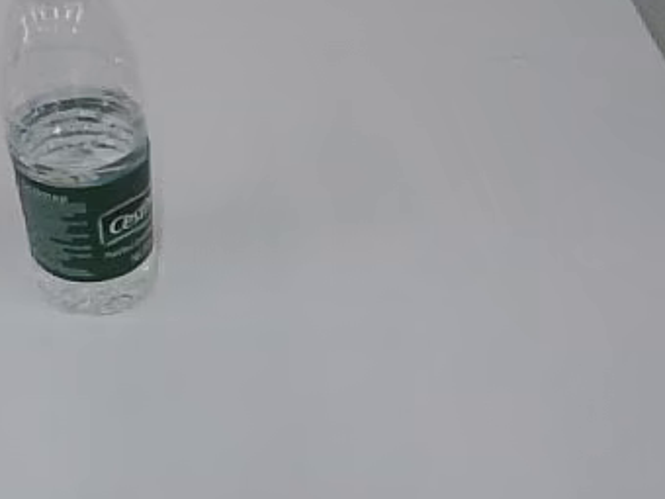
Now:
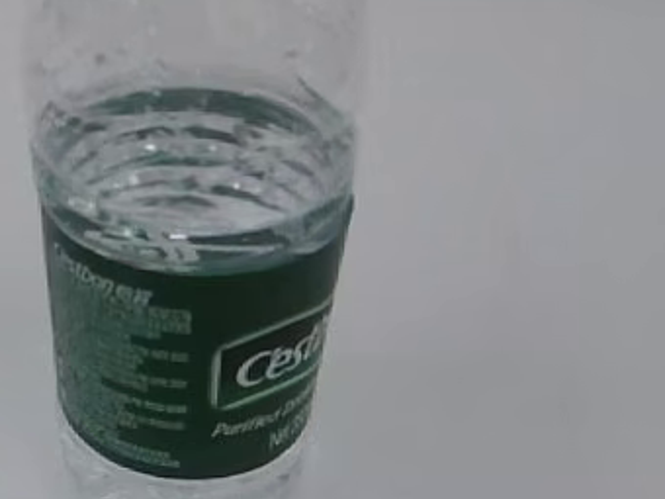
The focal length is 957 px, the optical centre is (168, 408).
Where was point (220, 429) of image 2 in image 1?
[107, 255]
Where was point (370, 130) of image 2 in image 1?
[193, 72]
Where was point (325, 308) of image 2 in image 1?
[146, 192]
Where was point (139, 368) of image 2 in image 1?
[67, 231]
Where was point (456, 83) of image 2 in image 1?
[247, 32]
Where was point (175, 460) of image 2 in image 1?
[90, 273]
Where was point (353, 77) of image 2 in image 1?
[180, 37]
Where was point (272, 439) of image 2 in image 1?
[133, 257]
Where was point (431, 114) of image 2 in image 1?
[230, 57]
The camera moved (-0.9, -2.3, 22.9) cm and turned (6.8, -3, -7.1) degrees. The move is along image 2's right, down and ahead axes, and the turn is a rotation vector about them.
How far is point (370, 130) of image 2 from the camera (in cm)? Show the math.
Match in image 1: (193, 72)
Lens distortion: small
Without the rotation = (193, 72) rotated by (-6.8, 3, 7.1) degrees = (275, 202)
Disparity in x = 275 - 370 = -95 px
Pixels from centre = 275 - 168 = 107 px
Depth = (focal length * move right - pixels from centre * move ahead) / disparity = (957 * (-0.9) - 107 * 22.9) / (-95) = (-861.3 - 2450.3) / (-95) = -3311.6 / (-95) = 34.9 cm
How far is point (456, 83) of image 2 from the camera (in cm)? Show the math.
Match in image 1: (247, 32)
Lens distortion: small
Without the rotation = (247, 32) rotated by (-6.8, 3, 7.1) degrees = (331, 171)
Disparity in x = 331 - 456 = -125 px
Pixels from centre = 331 - 168 = 163 px
Depth = (focal length * move right - pixels from centre * move ahead) / disparity = (957 * (-0.9) - 163 * 22.9) / (-125) = (-861.3 - 3732.7) / (-125) = -4594 / (-125) = 36.8 cm
